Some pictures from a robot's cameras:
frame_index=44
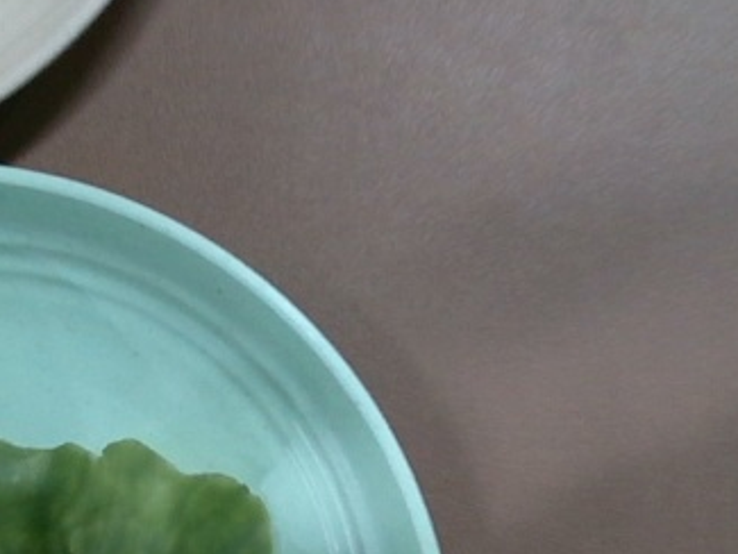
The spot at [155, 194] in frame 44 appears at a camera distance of 19 centimeters.
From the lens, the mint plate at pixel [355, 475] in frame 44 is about 18 centimeters away.
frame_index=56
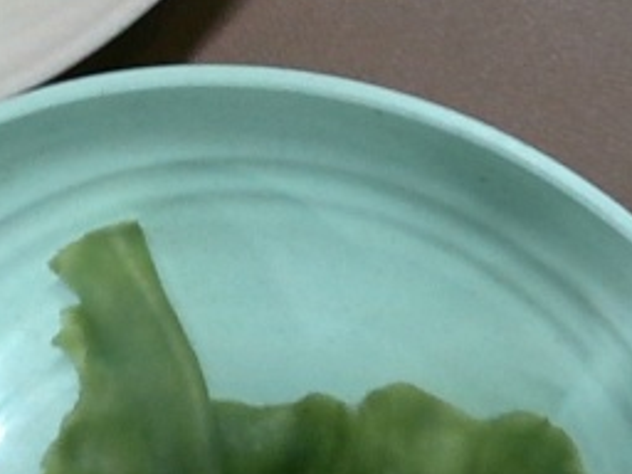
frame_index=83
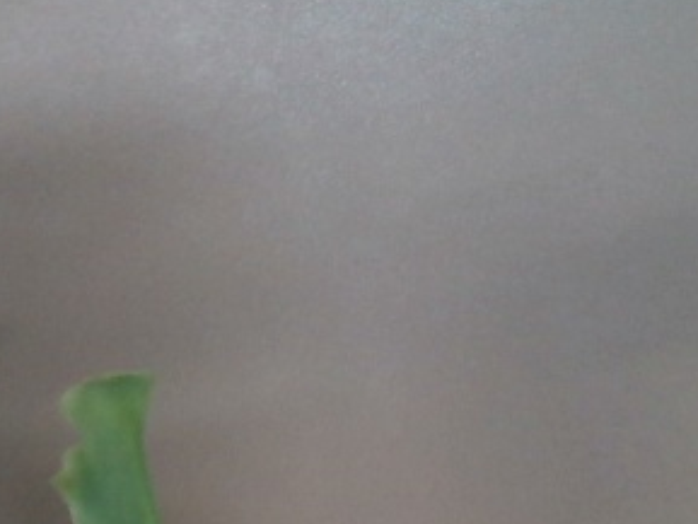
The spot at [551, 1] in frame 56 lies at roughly 16 centimeters from the camera.
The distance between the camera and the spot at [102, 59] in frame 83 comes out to 28 centimeters.
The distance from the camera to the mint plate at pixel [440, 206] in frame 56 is 16 centimeters.
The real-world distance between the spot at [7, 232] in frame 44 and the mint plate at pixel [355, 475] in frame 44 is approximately 9 centimeters.
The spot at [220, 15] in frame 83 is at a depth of 28 centimeters.
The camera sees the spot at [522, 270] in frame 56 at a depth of 16 centimeters.
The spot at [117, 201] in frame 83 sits 29 centimeters from the camera.
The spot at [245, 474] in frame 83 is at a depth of 31 centimeters.
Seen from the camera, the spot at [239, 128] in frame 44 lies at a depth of 20 centimeters.
